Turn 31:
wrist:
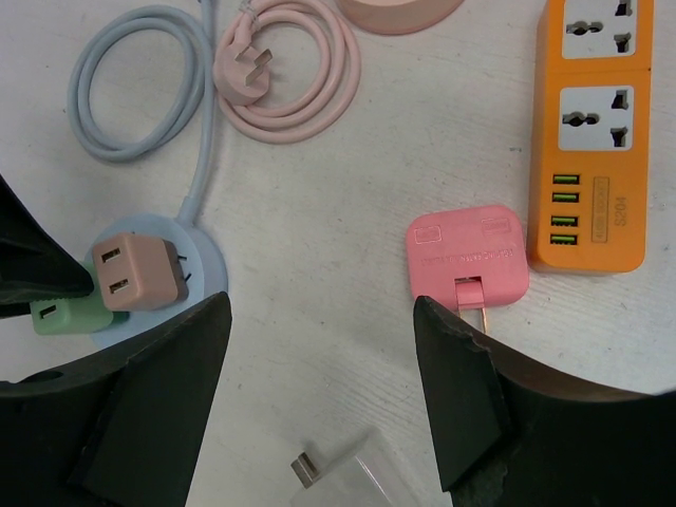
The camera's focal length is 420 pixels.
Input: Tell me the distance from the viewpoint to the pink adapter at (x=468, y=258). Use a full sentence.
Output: The pink adapter at (x=468, y=258) appears at a camera distance of 233 millimetres.
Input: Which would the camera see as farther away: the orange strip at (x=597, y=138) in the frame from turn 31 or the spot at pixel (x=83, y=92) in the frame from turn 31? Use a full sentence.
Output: Checking the orange strip at (x=597, y=138) in the frame from turn 31 against the spot at pixel (x=83, y=92) in the frame from turn 31, the farther from the camera turns out to be the spot at pixel (x=83, y=92) in the frame from turn 31.
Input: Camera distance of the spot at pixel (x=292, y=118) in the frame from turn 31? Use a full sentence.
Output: The depth at the spot at pixel (x=292, y=118) in the frame from turn 31 is 281 millimetres.
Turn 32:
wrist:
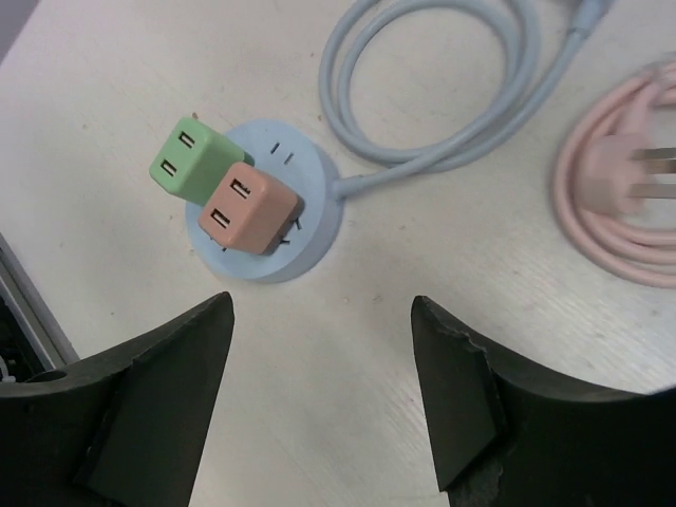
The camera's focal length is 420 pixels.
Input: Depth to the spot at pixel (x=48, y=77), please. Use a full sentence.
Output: The spot at pixel (x=48, y=77) appears at a camera distance of 388 millimetres.
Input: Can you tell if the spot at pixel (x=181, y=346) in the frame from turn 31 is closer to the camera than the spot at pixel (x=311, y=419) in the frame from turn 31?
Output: Yep
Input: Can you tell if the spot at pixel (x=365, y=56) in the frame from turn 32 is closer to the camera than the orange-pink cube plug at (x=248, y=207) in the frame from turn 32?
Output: Nope
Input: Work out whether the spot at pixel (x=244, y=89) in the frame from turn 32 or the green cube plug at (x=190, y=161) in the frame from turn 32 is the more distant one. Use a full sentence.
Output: Comparing the green cube plug at (x=190, y=161) in the frame from turn 32 and the spot at pixel (x=244, y=89) in the frame from turn 32, the more distant object is the spot at pixel (x=244, y=89) in the frame from turn 32.
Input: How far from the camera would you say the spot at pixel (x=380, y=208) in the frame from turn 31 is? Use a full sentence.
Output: The photo places the spot at pixel (x=380, y=208) in the frame from turn 31 at a depth of 265 millimetres.
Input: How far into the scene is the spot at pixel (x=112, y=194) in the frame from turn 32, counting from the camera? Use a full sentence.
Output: The photo places the spot at pixel (x=112, y=194) in the frame from turn 32 at a depth of 339 millimetres.
